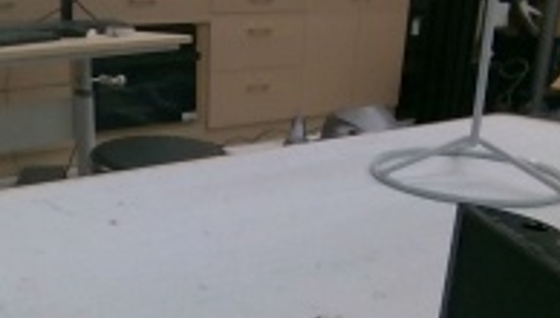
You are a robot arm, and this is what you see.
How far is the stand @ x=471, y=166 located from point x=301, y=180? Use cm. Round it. Just about 15 cm.
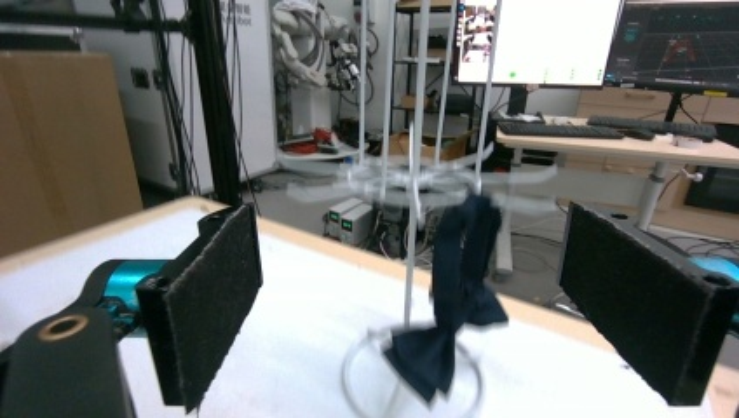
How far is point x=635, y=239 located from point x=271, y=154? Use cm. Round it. Just about 280 cm.
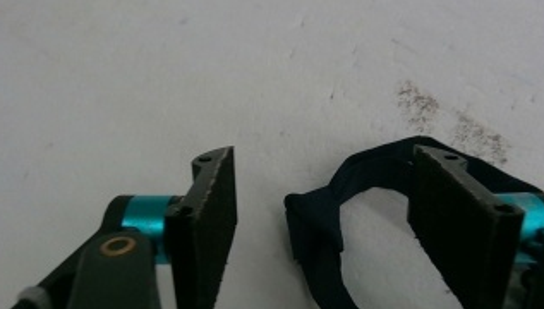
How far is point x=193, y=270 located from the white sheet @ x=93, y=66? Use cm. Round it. Just about 13 cm.
